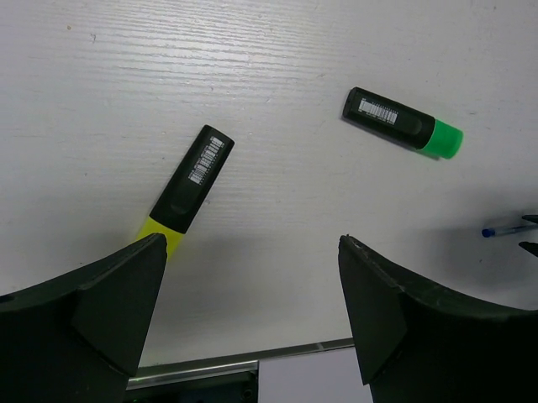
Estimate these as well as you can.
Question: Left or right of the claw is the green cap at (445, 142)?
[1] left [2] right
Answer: 2

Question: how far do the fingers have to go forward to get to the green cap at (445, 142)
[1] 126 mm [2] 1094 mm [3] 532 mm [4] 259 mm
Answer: 1

